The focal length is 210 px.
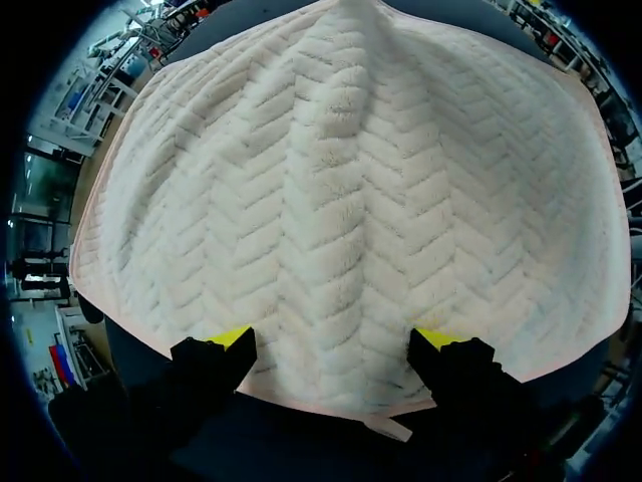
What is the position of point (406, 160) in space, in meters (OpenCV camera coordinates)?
(0.041, -0.047, 0.101)

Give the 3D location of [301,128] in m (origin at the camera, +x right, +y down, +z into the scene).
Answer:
(-0.016, -0.069, 0.107)

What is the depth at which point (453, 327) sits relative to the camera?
94mm

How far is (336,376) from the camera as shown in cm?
9.8

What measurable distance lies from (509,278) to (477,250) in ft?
0.096

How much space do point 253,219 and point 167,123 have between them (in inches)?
5.61

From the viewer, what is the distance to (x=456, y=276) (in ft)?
0.315

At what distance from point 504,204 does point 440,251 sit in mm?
55

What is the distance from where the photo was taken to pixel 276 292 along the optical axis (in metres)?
0.105

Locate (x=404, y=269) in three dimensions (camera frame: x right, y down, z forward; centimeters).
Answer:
(3.7, 1.0, 10.0)

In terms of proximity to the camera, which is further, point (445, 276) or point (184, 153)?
point (184, 153)

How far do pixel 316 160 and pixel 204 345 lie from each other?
3.99 inches

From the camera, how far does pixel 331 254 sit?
99 millimetres

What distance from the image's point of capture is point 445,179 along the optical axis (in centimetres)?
9.9

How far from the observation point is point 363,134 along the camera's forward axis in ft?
0.344

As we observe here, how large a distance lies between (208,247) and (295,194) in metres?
0.062

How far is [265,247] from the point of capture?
10.8 centimetres

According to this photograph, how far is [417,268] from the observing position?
0.325 feet

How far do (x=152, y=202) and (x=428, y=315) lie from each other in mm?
205

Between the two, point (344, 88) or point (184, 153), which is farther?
point (184, 153)
